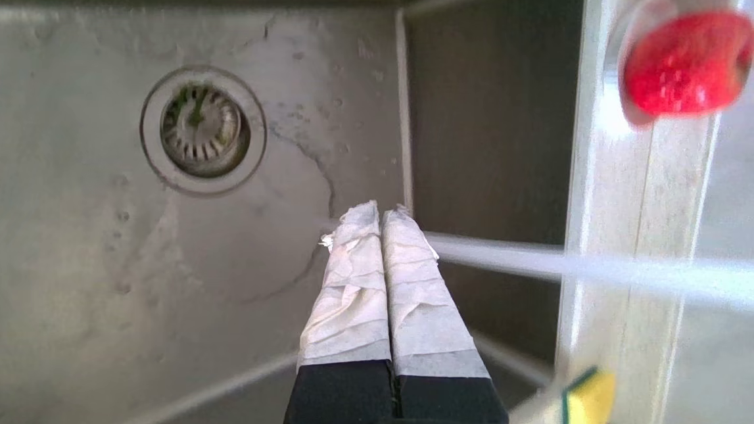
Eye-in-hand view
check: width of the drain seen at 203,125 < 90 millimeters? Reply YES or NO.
NO
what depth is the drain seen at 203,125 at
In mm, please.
roughly 409 millimeters
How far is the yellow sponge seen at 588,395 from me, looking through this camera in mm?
roughly 415 millimeters
